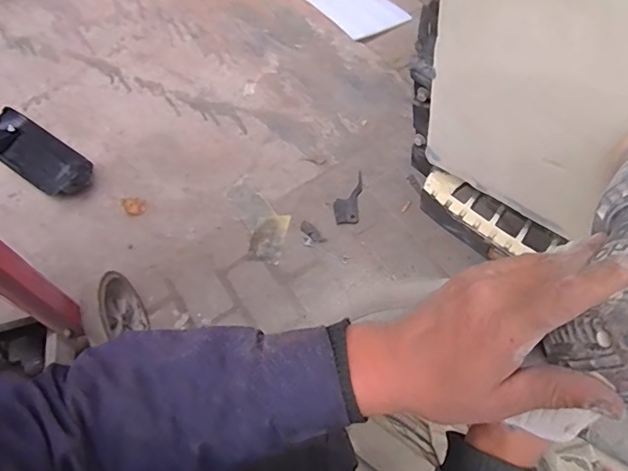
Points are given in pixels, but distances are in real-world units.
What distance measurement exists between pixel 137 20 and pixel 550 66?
1.299m

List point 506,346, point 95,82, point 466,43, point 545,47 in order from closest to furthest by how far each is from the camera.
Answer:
point 506,346, point 545,47, point 466,43, point 95,82

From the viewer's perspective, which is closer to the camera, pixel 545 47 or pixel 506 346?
pixel 506 346

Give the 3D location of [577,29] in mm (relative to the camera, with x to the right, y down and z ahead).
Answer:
(179, -140, 310)

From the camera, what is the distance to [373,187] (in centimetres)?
114.8

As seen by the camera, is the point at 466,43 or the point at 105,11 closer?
the point at 466,43

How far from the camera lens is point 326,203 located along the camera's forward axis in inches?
44.76

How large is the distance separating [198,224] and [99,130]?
366 millimetres

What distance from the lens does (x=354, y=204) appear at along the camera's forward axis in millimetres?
1116

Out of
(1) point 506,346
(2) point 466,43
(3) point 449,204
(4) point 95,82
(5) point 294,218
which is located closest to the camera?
(1) point 506,346

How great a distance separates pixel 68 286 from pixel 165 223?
0.794ft

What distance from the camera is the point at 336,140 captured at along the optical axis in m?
1.222

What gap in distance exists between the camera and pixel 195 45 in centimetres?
132.8

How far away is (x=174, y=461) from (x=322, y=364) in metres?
0.115

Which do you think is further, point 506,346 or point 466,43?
point 466,43

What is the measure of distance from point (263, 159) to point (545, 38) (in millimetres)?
919

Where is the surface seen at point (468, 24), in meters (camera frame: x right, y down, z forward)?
(0.124, -0.169, 0.375)

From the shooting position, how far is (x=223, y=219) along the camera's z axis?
1.138m

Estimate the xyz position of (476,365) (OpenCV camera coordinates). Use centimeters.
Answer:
(9.7, 7.7, 27.8)

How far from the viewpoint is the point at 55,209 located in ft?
3.834

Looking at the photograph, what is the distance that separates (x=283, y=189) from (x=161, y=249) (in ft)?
1.023

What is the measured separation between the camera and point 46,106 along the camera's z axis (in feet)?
4.127

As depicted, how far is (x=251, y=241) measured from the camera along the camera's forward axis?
110.6cm
